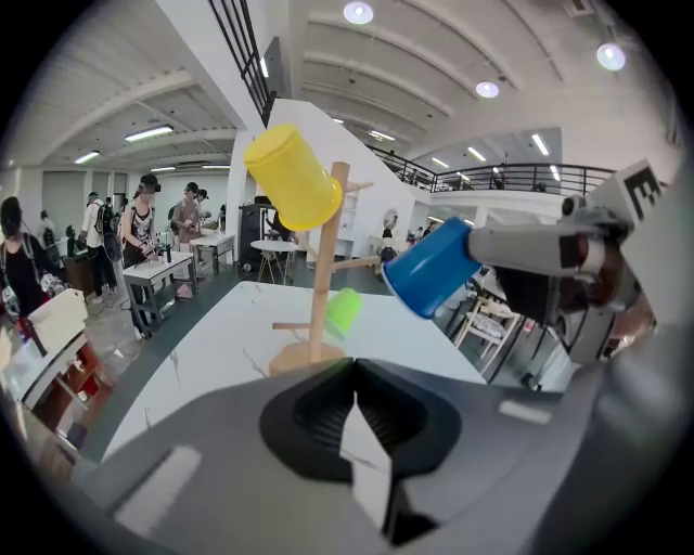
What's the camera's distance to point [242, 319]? 38cm.
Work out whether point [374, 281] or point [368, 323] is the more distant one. Point [374, 281].
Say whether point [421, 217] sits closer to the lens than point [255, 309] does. No.
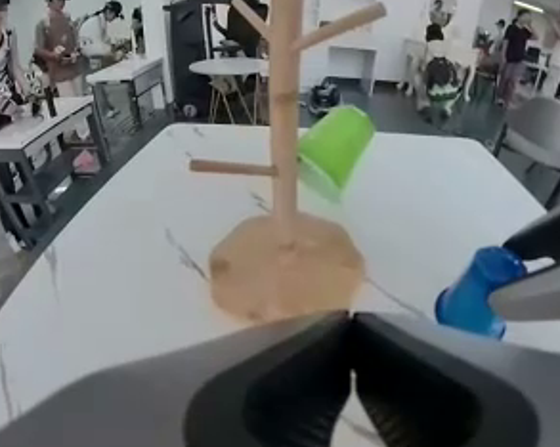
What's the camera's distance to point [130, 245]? 34cm.
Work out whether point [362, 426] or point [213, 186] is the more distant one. Point [213, 186].
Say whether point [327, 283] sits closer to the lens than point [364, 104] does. Yes.
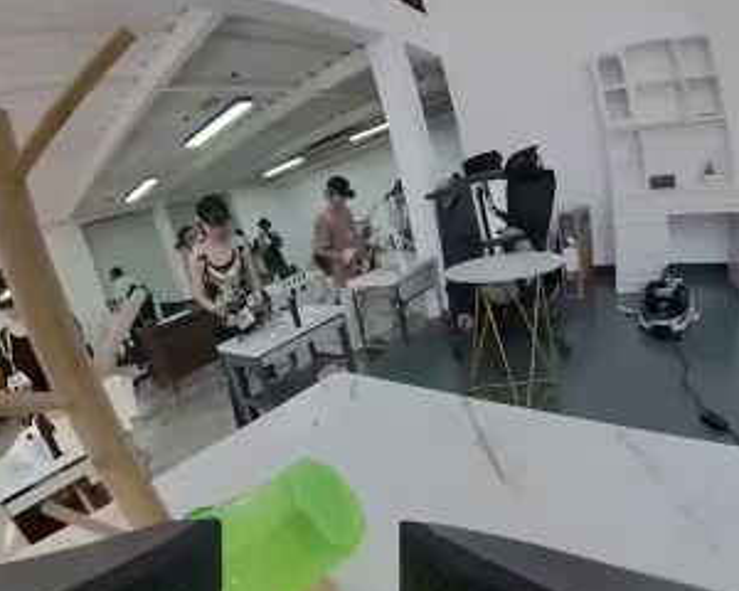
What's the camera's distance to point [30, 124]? 225cm.
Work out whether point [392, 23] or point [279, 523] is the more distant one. Point [392, 23].
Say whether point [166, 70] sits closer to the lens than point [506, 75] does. Yes.
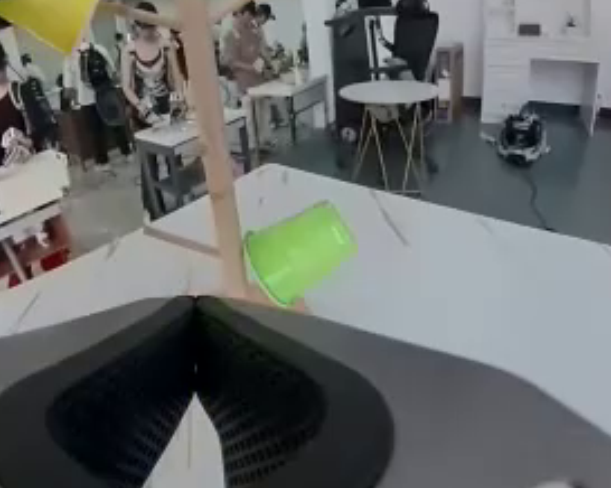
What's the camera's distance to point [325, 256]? 29cm.
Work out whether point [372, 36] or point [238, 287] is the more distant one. Point [372, 36].
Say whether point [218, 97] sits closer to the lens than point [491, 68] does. Yes.
